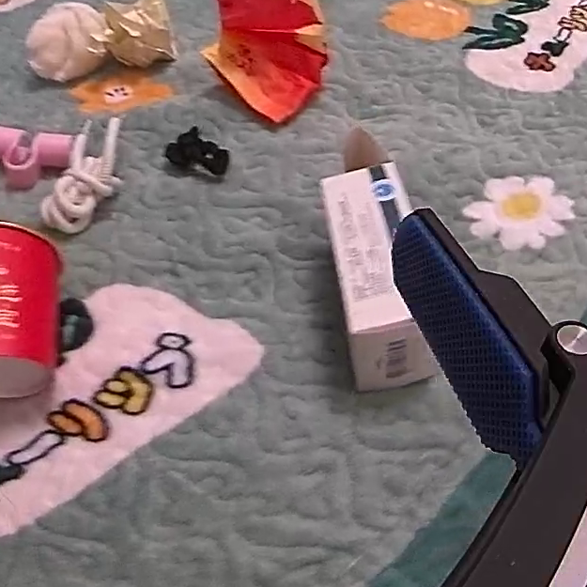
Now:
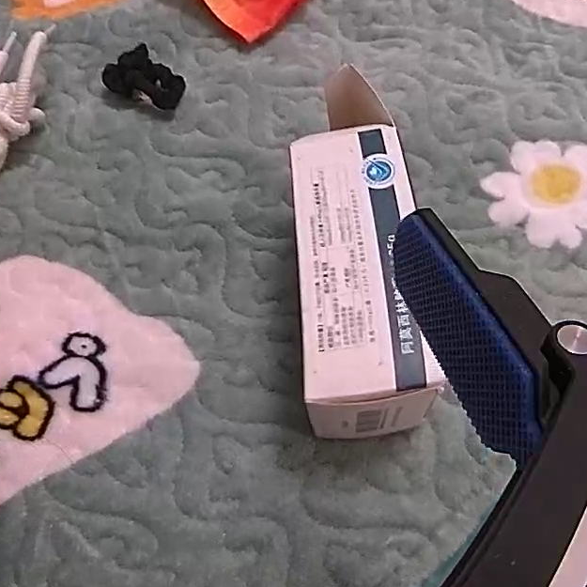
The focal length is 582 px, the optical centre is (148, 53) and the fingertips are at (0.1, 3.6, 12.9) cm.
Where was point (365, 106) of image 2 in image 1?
[372, 152]
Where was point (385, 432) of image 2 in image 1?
[409, 379]
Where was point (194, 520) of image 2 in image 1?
[274, 455]
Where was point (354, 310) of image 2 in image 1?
[377, 274]
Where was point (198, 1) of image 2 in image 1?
[234, 94]
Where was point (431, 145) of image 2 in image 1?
[422, 186]
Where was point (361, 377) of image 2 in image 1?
[388, 312]
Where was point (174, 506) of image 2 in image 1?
[257, 447]
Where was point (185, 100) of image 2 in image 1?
[231, 168]
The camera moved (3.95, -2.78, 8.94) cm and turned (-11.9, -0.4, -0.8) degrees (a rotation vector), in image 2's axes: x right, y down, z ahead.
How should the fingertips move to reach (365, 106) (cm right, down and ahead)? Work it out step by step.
Same point in image 1: (372, 152)
Lens distortion: too large to triangulate
Depth by eye ≈ 22.0 cm
Right of the camera ≈ 8.7 cm
Down from the camera ≈ 2.1 cm
From the fingertips = (right, down, depth) − fingertips = (8.7, 2.1, 22.0) − (0.1, 3.6, 12.9) = (8.6, -1.5, 9.1) cm
Between the fingers? no
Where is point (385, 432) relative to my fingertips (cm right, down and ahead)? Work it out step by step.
Same point in image 1: (409, 379)
Lens distortion: noticeable, but triangulation still works here
Without the rotation = (409, 379) rotated by (11.9, 0.4, 0.8) degrees = (388, 239)
Shift in y = 239 − 432 = -193 px
Pixels from centre = 239 − 53 = 186 px
Depth = (focal length × move down − pixels from centre × move ahead) / shift = (582 × (-2.78) − 186 × 8.94) / (-193) = (-1617.96 − 1662.84) / (-193) = -3280.8 / (-193) = 17.0 cm
Right of the camera ≈ 8.9 cm
Down from the camera ≈ 14.2 cm
From the fingertips = (right, down, depth) − fingertips = (8.9, 14.2, 17.0) − (0.1, 3.6, 12.9) = (8.8, 10.6, 4.1) cm
Between the fingers? no
